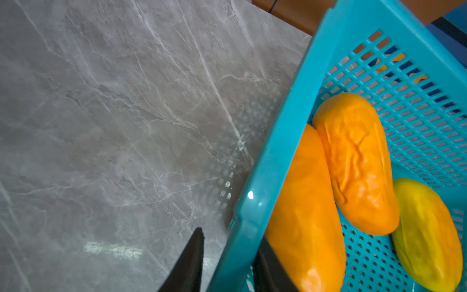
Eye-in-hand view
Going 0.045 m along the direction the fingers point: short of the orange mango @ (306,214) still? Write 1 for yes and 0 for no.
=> 0
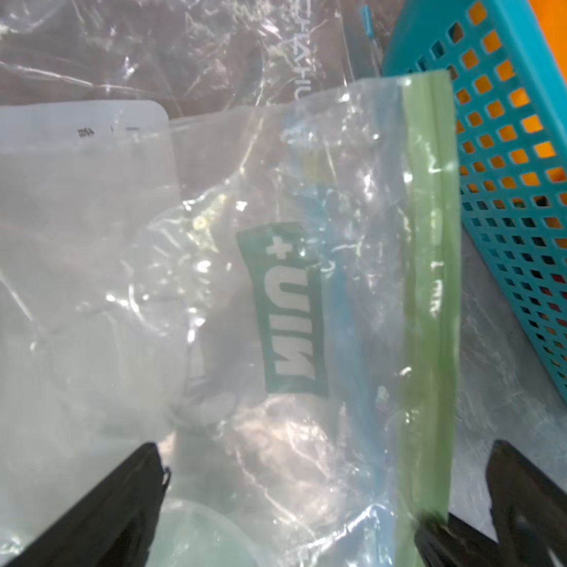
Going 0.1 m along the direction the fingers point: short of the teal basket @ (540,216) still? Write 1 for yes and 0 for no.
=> 0
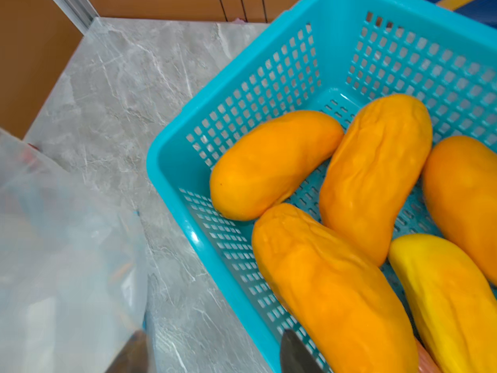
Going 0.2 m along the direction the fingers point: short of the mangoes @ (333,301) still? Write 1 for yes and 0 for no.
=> 0
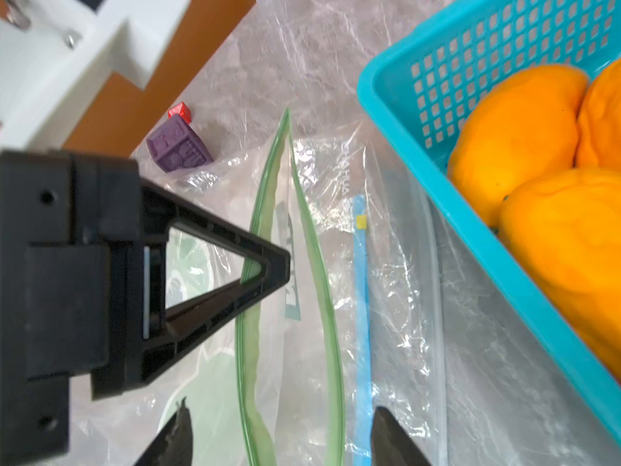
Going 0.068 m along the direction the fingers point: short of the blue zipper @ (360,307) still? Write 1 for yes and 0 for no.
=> 1
